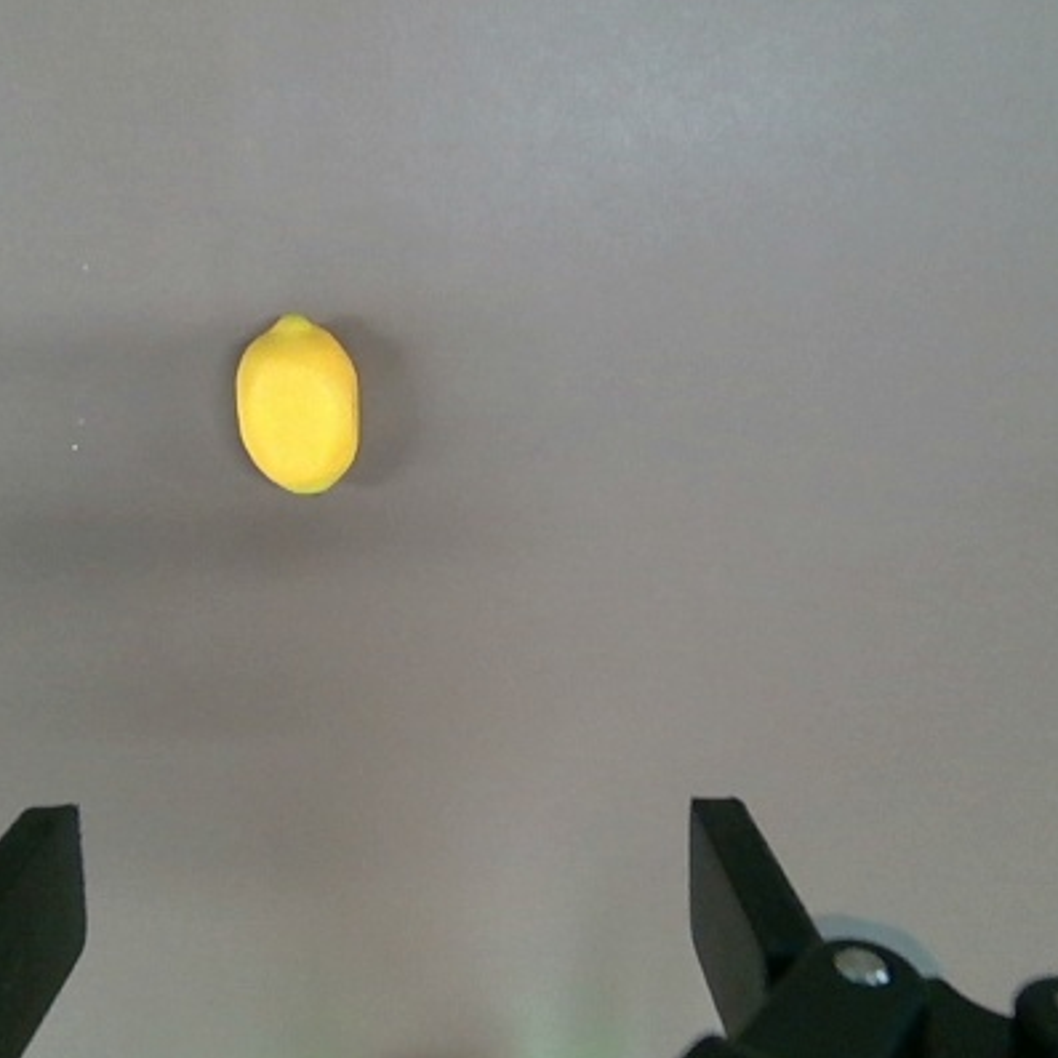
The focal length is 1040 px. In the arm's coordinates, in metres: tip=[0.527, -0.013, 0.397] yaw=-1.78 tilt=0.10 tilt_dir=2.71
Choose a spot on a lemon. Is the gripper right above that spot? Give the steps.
Lemon: at (297, 379)
Where the gripper would land: (443, 394)
Error right in the picture: about -0.069 m
Error up in the picture: about 0.017 m
Picture right, in the arm's axes = (cos(yaw), sin(yaw)) = (cos(-1.78), sin(-1.78)) = (-0.208, -0.978)
Picture up, in the arm's axes = (-sin(yaw), cos(yaw)) = (0.978, -0.208)
Move = error right * picture right + error up * picture up = -0.069 * (-0.208, -0.978) + 0.017 * (0.978, -0.208) = (0.031, 0.064) m
Goal = tip + move = (0.527, -0.013) + (0.031, 0.064) = (0.558, 0.051) m
Distance to move = sqrt(0.031^2 + 0.064^2) = 0.071 m
Lined up (within 0.02 m)? 0.071 >= 0.02, so no
